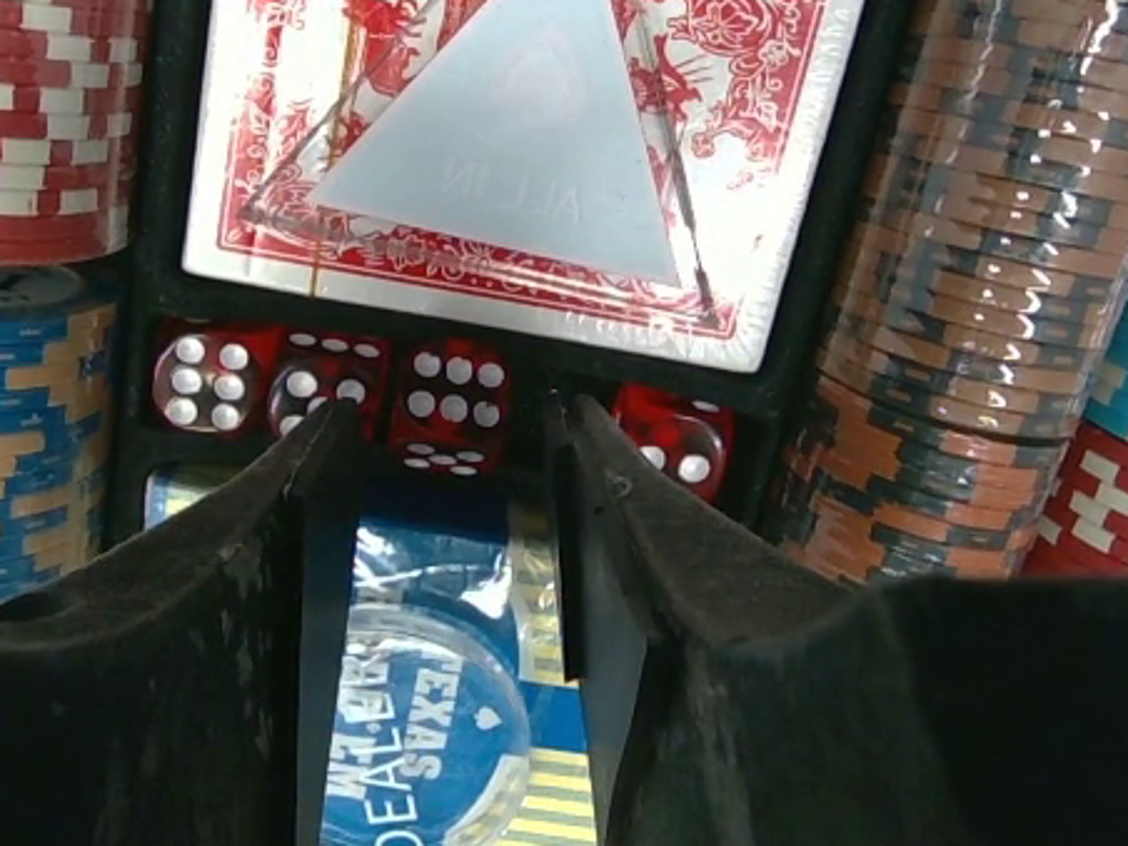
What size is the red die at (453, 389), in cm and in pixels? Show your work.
Real size: about 2.2 cm
Edge pixels: (442, 470), (461, 339)
Apparent size = sqrt((461 - 442)^2 + (470 - 339)^2) = 132 px
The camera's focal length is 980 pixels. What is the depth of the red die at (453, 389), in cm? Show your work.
Depth = focal length * real size / apparent size = 980 * 2.2 / 132 = 16.3 cm
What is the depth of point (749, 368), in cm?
15.4
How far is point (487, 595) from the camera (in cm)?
16.0
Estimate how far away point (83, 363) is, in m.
0.139
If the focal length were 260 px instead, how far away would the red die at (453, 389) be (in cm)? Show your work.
Depth = focal length * real size / apparent size = 260 * 2.2 / 132 = 4.3 cm
